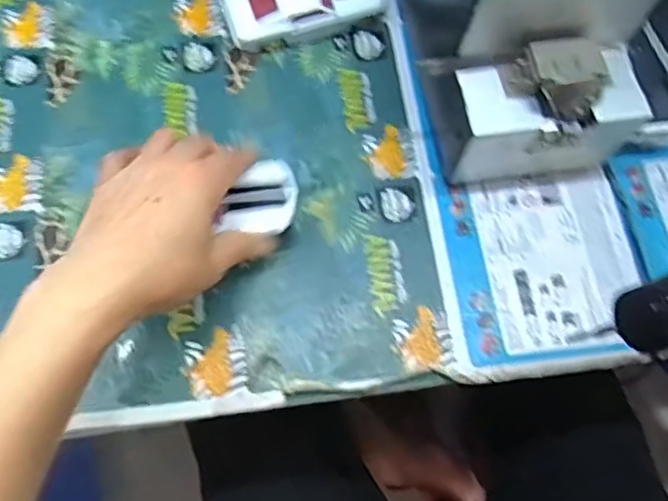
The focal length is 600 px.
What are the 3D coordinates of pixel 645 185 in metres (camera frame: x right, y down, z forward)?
(0.240, -0.050, 0.469)

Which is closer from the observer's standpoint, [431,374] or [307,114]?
[431,374]

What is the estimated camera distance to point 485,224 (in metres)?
0.452

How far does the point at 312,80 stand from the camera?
0.485 metres

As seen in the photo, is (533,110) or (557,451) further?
(557,451)

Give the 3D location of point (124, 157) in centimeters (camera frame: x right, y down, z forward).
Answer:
(-13.4, -6.0, 38.1)

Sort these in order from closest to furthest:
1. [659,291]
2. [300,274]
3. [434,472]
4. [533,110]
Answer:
[659,291], [533,110], [300,274], [434,472]

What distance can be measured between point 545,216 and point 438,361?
0.459ft

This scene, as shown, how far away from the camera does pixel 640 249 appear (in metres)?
0.450

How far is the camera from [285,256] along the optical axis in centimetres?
43.5

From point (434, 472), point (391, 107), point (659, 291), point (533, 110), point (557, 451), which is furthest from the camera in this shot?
point (434, 472)

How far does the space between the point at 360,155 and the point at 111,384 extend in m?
0.241

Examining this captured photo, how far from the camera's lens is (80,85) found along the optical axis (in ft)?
1.549

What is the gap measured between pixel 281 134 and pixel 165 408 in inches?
8.51

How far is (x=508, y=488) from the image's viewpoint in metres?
0.659

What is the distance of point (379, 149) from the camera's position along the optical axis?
46.7 centimetres

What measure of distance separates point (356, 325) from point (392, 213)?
3.52 inches

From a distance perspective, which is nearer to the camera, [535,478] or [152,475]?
[535,478]

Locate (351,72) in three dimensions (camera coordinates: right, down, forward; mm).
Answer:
(14, -147, 487)

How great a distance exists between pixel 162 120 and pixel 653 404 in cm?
107.5

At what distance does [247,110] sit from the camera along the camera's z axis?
0.474 metres

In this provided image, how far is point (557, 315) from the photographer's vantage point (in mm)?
433

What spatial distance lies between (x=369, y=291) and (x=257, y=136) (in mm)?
149
